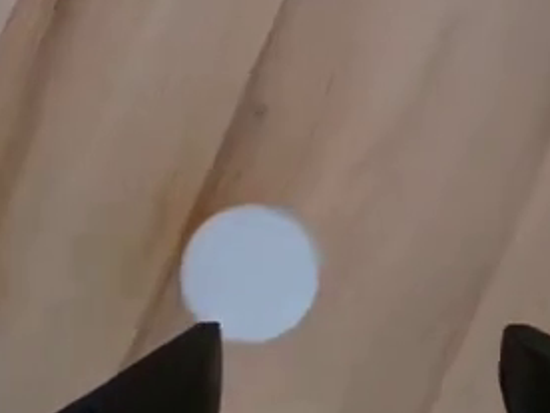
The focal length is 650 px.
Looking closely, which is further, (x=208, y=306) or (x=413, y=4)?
(x=413, y=4)

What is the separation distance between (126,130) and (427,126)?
0.13 metres

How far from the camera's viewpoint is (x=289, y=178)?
0.28 meters

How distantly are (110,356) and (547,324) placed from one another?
20.2 cm

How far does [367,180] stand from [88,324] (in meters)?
0.13

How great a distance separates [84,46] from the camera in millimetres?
261

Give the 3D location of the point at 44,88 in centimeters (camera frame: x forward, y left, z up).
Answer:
(25.9, 8.9, 4.5)

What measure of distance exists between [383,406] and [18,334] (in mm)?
159

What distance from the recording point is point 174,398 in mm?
78

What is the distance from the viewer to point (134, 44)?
0.26m

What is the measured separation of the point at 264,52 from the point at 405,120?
6.8 centimetres

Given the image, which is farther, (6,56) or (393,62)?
(393,62)

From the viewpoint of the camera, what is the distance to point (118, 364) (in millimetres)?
267

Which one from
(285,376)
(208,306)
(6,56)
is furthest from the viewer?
(285,376)

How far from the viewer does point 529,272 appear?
0.979 feet

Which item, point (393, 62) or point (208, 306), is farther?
point (393, 62)

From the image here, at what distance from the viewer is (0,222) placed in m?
0.26

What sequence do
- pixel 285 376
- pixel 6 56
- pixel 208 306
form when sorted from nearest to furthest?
1. pixel 208 306
2. pixel 6 56
3. pixel 285 376

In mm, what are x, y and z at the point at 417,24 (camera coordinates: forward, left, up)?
(284, -63, 79)

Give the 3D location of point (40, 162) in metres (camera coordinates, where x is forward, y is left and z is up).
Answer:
(0.259, 0.091, 0.017)

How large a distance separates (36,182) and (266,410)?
13.4cm

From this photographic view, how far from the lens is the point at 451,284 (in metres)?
0.29

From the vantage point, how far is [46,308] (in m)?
0.26
